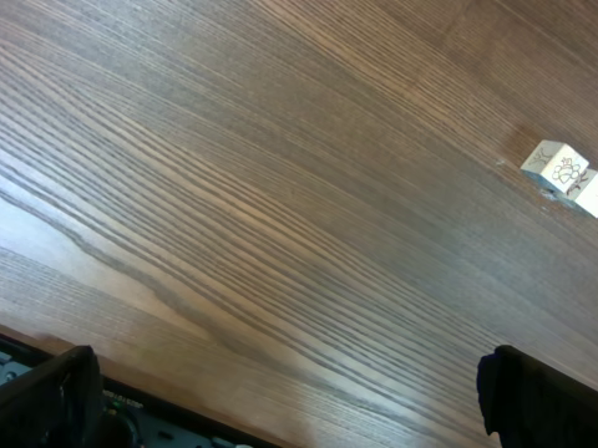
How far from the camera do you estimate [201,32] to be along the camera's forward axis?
0.301 meters

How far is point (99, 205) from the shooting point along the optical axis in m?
0.333

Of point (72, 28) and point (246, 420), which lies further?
point (246, 420)

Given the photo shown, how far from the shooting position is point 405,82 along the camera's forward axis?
32.3 centimetres

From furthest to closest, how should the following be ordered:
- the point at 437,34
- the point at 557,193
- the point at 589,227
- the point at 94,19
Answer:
the point at 589,227
the point at 557,193
the point at 437,34
the point at 94,19

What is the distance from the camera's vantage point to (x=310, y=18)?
0.304 metres

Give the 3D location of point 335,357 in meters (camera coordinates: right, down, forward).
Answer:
(0.036, 0.131, 0.396)

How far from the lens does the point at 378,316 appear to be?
0.386 metres

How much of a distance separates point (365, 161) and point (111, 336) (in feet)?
0.914

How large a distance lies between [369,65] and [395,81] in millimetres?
25

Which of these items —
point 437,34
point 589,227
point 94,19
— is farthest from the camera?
point 589,227

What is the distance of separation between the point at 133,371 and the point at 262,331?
0.423 feet

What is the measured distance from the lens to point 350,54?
0.314 metres

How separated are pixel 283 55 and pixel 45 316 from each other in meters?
0.307

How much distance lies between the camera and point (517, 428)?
8.6 centimetres

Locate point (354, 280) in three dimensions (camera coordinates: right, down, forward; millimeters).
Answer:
(51, 52, 372)

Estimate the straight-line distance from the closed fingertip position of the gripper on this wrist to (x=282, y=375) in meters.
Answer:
0.323

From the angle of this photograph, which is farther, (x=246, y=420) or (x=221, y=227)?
(x=246, y=420)

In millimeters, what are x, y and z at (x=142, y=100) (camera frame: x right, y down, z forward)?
(-121, -96, 311)

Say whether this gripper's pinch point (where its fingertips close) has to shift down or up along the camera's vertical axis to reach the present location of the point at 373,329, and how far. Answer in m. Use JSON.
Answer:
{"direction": "down", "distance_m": 0.067}

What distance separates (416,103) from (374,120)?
37 millimetres

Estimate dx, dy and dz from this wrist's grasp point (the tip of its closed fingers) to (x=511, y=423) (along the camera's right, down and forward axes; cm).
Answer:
(4.8, 1.0, -0.7)

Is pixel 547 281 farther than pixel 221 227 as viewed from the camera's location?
Yes

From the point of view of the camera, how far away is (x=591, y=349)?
41.8 centimetres

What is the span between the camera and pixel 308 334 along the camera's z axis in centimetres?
38.5

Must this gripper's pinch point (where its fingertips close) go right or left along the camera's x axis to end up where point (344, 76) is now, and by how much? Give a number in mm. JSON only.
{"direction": "right", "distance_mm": 37}

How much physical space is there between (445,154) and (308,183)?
11.9 cm
